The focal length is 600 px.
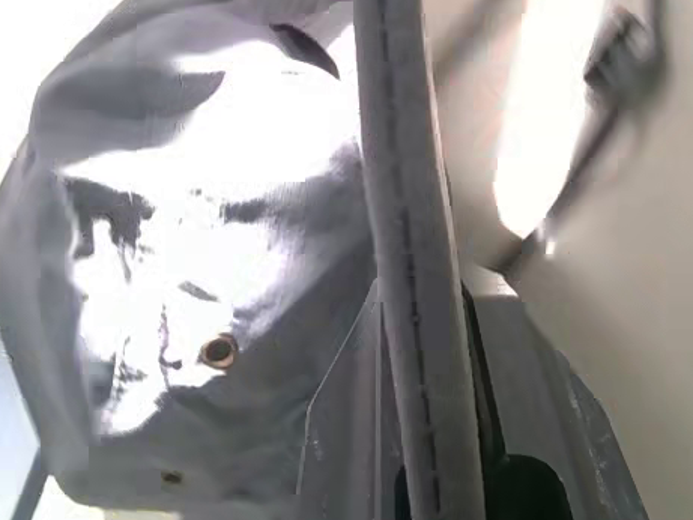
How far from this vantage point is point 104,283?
129mm

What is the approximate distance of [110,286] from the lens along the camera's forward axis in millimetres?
129

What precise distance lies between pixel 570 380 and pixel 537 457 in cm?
1.2

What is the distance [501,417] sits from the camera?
6.8 centimetres

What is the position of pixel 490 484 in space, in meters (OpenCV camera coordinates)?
(0.016, 0.025, 0.065)

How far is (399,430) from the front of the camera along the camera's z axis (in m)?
0.07

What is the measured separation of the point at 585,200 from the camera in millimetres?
194

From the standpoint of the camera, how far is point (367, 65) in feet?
0.20

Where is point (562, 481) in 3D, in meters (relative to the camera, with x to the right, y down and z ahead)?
(0.023, 0.024, 0.063)

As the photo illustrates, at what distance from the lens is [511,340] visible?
0.245 feet

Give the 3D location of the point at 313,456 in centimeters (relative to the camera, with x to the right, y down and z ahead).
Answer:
(-0.4, 2.2, 6.8)

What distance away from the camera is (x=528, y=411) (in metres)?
0.07

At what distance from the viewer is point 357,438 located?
0.223 feet
